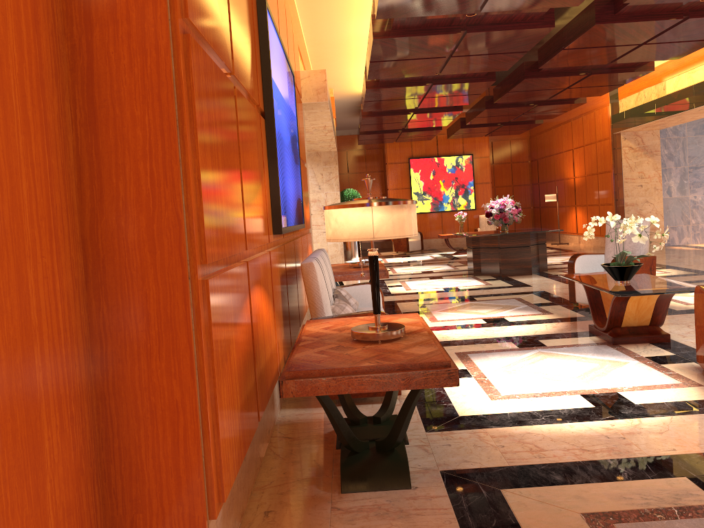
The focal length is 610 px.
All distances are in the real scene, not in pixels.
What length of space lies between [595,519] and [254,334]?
5.25 feet

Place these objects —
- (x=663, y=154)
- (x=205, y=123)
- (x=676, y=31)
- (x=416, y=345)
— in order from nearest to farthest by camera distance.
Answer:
(x=205, y=123) → (x=416, y=345) → (x=676, y=31) → (x=663, y=154)

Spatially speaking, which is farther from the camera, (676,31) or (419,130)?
(419,130)

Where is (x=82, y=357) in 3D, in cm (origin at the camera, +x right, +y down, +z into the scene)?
(-83, 36, 188)

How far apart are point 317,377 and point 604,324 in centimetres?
380

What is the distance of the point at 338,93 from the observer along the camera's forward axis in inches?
578

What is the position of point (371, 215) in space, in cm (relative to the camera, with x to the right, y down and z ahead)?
(9, -11, 276)

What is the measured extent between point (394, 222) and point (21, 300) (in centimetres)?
163

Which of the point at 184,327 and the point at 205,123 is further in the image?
the point at 205,123

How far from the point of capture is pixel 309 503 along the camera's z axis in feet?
8.55

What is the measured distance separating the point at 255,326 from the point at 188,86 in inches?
50.4

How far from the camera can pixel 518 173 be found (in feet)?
69.3

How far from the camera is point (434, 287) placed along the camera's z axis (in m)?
9.65

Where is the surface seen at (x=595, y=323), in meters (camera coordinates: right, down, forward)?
(2.18, 0.75, 5.45)

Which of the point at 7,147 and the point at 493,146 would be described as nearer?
the point at 7,147

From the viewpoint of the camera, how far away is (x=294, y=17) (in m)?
7.54

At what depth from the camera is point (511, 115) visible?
14.2 meters

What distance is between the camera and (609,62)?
32.0ft

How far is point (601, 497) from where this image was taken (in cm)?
249

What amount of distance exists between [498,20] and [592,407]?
504 centimetres

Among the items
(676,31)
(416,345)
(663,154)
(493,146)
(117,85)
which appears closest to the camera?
(117,85)

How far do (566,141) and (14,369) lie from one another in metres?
17.8

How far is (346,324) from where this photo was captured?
3435 mm
